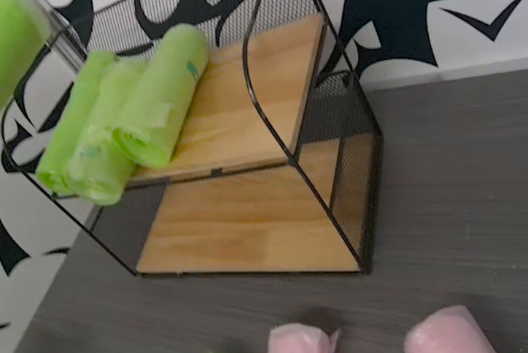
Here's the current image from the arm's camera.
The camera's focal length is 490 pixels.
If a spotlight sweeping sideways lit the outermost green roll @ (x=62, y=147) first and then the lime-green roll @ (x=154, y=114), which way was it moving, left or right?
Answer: Right.
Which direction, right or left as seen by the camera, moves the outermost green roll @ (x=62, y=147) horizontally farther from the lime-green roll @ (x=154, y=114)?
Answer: Left.
